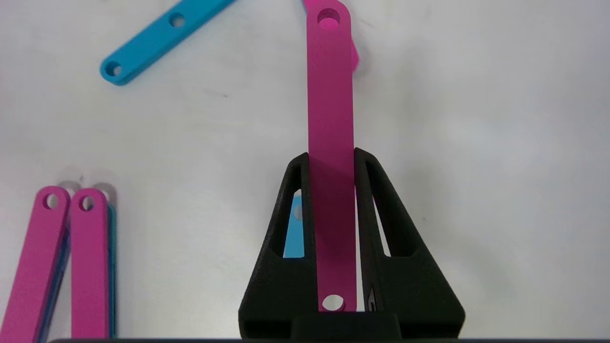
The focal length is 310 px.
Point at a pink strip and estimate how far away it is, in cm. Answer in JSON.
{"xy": [329, 41], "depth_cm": 12.7}
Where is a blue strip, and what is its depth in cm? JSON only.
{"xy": [159, 37], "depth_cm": 19.4}
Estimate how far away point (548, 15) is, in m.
0.20
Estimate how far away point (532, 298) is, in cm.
18.4
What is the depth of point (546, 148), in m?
0.19
